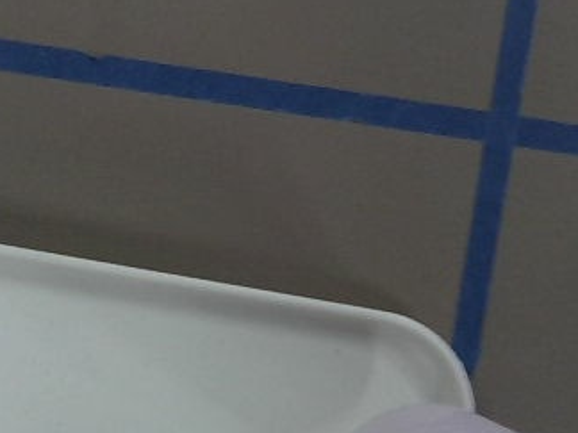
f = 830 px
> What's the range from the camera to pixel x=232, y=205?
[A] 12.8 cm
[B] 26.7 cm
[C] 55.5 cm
B
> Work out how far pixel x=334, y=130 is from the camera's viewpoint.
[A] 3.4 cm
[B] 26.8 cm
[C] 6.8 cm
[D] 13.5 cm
B
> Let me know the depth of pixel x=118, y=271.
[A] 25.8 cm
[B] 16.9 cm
A
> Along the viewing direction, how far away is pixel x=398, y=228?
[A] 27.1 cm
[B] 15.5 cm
A
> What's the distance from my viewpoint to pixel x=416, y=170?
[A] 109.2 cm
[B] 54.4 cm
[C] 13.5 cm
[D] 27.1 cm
D
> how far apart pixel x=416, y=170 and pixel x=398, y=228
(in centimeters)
2.0 cm
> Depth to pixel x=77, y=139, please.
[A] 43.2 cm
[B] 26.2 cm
B
